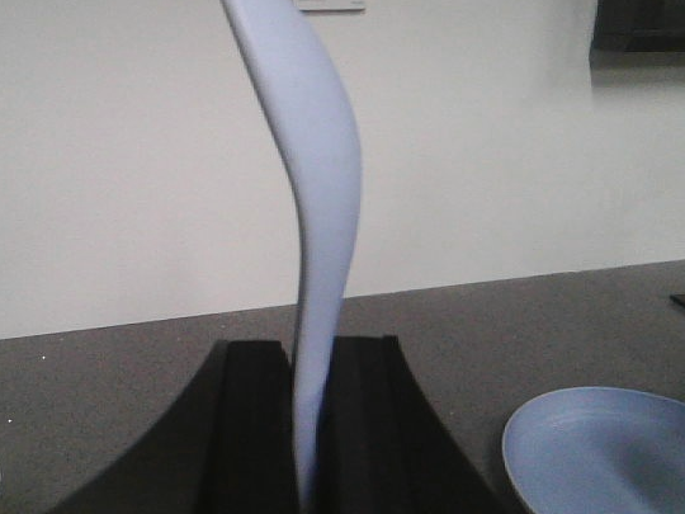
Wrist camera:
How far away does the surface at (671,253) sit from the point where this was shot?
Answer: 95.9 cm
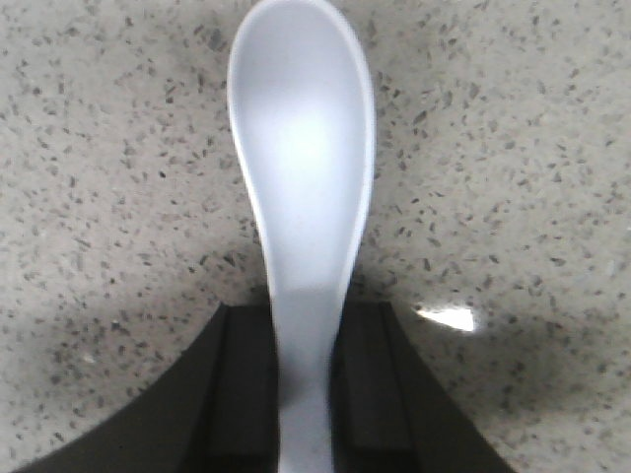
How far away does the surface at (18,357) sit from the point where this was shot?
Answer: 13.7 cm
